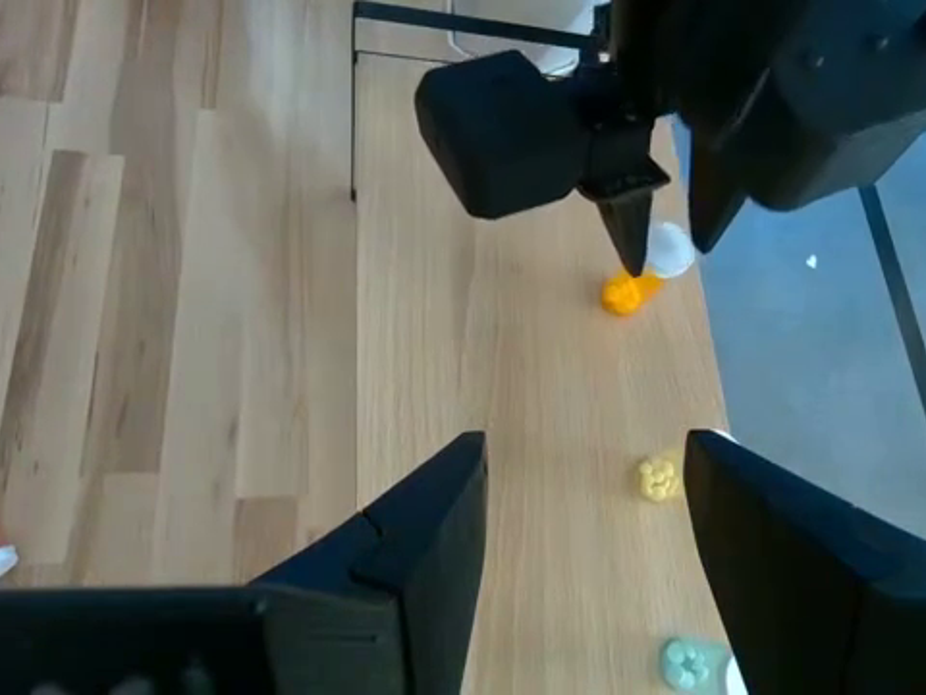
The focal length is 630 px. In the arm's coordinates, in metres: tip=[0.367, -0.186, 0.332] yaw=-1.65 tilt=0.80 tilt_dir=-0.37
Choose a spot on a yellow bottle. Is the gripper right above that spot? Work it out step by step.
Yellow bottle: at (656, 479)
Where the gripper would land: (406, 571)
Gap right in the image ≈ 0.105 m
Gap up in the image ≈ 0.036 m
Image right, in the arm's axes = (cos(yaw), sin(yaw)) = (cos(-1.65), sin(-1.65)) = (-0.079, -0.997)
Image up, in the arm's axes = (-sin(yaw), cos(yaw)) = (0.997, -0.079)
Move = gap right × image right + gap up × image up = 0.105 × (-0.079, -0.997) + 0.036 × (0.997, -0.079) = (0.028, -0.108) m
New position = tip + move = (0.367, -0.186) + (0.028, -0.108) = (0.395, -0.294) m
Distance to move = √(0.028² + (-0.108)²) = 0.112 m
Lined up (within 0.02 m)? 0.112 ≥ 0.02, so no
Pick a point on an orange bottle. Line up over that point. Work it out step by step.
Orange bottle: at (626, 292)
Where the gripper would land: (406, 571)
Gap right in the image ≈ 0.091 m
Gap up in the image ≈ 0.134 m
Image right, in the arm's axes = (cos(yaw), sin(yaw)) = (cos(-1.65), sin(-1.65)) = (-0.079, -0.997)
Image up, in the arm's axes = (-sin(yaw), cos(yaw)) = (0.997, -0.079)
Move = gap right × image right + gap up × image up = 0.091 × (-0.079, -0.997) + 0.134 × (0.997, -0.079) = (0.126, -0.101) m
New position = tip + move = (0.367, -0.186) + (0.126, -0.101) = (0.493, -0.287) m
Distance to move = √(0.126² + (-0.101)²) = 0.161 m
Lined up already (within 0.02 m)? 0.161 ≥ 0.02, so no
